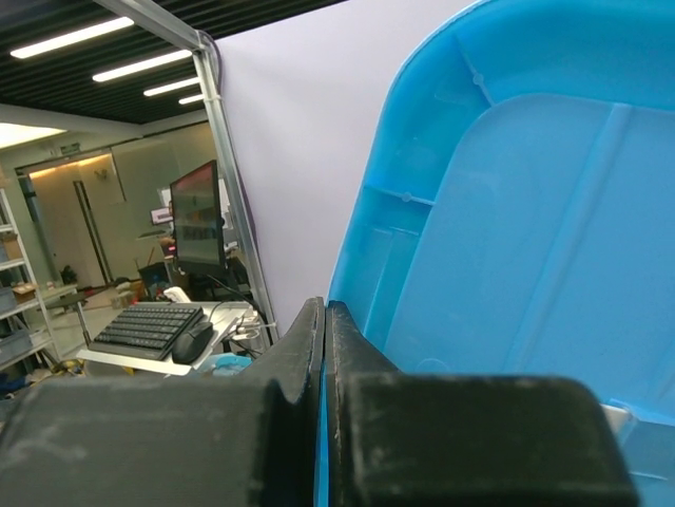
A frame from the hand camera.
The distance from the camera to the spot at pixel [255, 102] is 79.6cm.
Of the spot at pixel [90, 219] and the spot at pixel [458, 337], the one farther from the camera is the spot at pixel [90, 219].
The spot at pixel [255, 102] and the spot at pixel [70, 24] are 284.4cm apart.
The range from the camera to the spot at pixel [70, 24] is 276.1cm.
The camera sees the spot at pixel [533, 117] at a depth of 13.4cm.
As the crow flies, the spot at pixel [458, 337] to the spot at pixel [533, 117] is 7.8cm.
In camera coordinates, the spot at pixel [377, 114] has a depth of 76.2cm.
